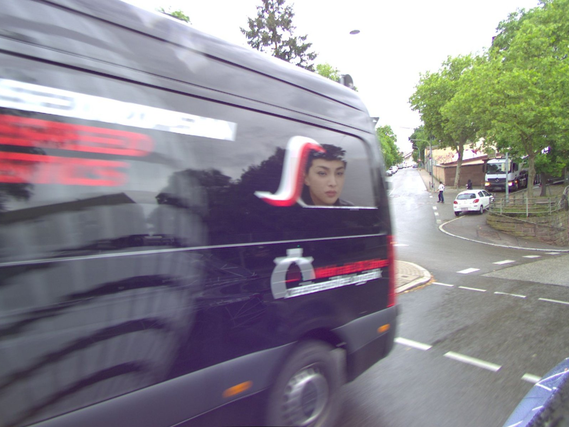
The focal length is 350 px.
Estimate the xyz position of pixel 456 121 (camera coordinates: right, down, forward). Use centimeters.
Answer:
(1025, -529, 2176)

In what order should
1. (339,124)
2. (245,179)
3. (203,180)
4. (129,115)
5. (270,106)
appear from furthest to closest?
(339,124) → (270,106) → (245,179) → (203,180) → (129,115)

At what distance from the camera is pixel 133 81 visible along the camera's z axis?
5.31 ft

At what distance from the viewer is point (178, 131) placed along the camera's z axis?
1.66 m

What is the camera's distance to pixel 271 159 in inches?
81.9

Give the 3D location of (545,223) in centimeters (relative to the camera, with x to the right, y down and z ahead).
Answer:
(1299, 50, 1850)

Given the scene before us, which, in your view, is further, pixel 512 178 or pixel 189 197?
pixel 512 178

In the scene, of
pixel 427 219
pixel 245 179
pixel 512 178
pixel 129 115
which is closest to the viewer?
pixel 129 115

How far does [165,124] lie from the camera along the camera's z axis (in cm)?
172

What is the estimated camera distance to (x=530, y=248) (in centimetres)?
1645

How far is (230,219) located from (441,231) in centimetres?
2003

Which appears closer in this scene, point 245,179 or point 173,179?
point 173,179

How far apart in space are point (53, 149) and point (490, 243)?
18887 millimetres

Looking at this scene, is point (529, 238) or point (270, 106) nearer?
point (270, 106)

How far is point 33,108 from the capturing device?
1306mm

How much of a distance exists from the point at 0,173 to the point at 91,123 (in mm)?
389

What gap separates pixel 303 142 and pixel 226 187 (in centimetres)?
72

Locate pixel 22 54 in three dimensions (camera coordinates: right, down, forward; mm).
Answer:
(-1023, -595, 1309)

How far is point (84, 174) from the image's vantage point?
1.41 meters

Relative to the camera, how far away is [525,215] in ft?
61.3

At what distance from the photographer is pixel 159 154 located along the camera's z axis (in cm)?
165

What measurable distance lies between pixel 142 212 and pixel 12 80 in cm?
68

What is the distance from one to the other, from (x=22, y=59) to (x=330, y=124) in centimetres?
178
